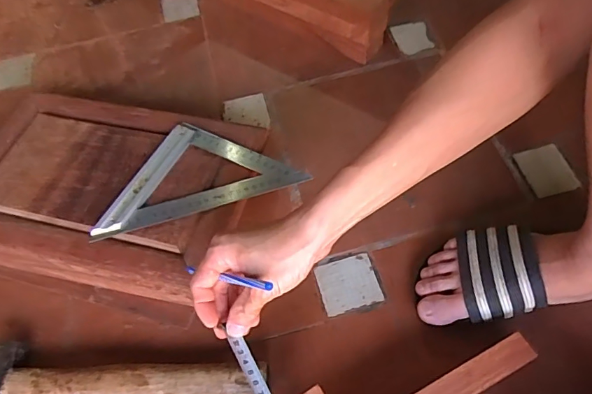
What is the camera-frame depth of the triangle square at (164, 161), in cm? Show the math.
Edge pixels: (90, 238), (310, 175)
True size across the view: about 28.6 cm
Apparent size = sqrt((310 - 90)^2 + (238 - 175)^2) = 229 px
Focal length: about 440 px
Depth = focal length * true size / apparent size = 440 * 28.6 / 229 = 55.0 cm
